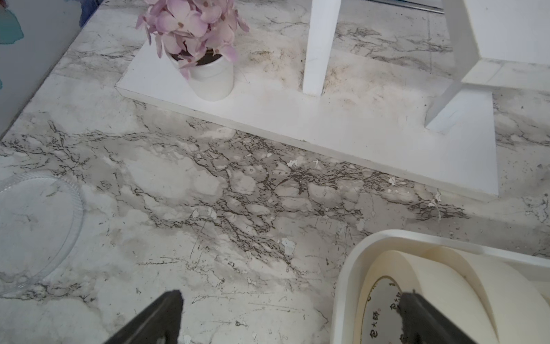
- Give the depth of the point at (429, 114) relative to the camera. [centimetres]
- 26.8 centimetres
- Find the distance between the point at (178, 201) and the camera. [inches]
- 10.2 inches
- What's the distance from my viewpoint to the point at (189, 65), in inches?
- 8.4 inches
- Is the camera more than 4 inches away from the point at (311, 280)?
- Yes
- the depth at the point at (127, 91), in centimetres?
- 29.6 centimetres
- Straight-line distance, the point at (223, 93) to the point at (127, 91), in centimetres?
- 12.2 centimetres
